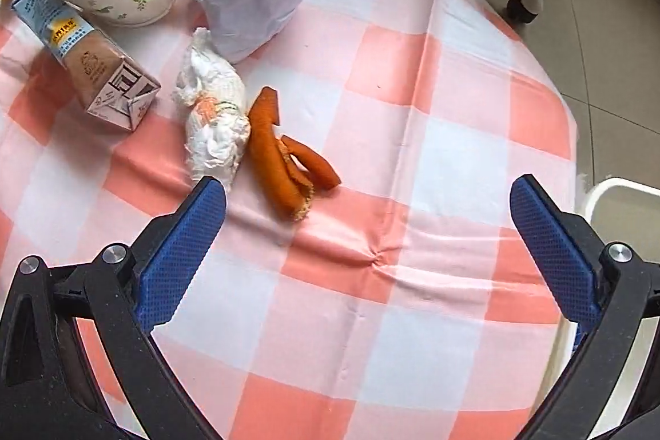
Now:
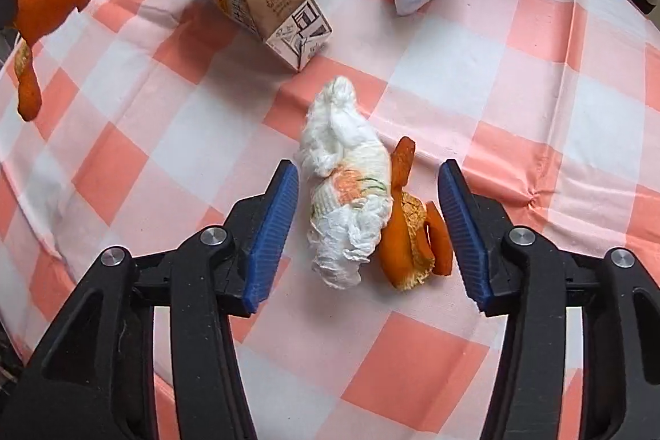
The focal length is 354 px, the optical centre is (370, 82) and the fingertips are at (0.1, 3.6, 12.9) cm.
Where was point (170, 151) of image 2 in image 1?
[30, 216]
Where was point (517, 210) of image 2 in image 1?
[360, 270]
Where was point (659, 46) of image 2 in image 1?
[528, 71]
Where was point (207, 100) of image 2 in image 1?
[54, 163]
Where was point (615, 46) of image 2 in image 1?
[474, 78]
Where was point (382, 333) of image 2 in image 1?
[246, 393]
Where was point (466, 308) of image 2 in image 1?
[320, 366]
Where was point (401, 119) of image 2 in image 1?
[231, 181]
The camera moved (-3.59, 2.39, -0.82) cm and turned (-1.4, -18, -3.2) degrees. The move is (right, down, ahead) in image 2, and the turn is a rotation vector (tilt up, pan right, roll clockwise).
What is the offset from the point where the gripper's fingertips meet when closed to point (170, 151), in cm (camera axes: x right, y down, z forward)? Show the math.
In image 1: (30, 216)
Lens distortion: too large to triangulate
Depth ≈ 18.8 cm
Right of the camera ≈ -12.2 cm
Down from the camera ≈ 4.2 cm
Offset = (right, down, depth) - fingertips = (-12.2, 4.2, 18.8) - (0.1, 3.6, 12.9) = (-12.3, 0.6, 5.9) cm
Would closing now pinch that exact spot? no
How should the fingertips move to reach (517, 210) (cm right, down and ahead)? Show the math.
In image 1: (360, 270)
Lens distortion: too large to triangulate
Depth ≈ 16.1 cm
Right of the camera ≈ 7.5 cm
Down from the camera ≈ 6.5 cm
Offset = (right, down, depth) - fingertips = (7.5, 6.5, 16.1) - (0.1, 3.6, 12.9) = (7.4, 2.9, 3.2) cm
Would closing now pinch that exact spot? no
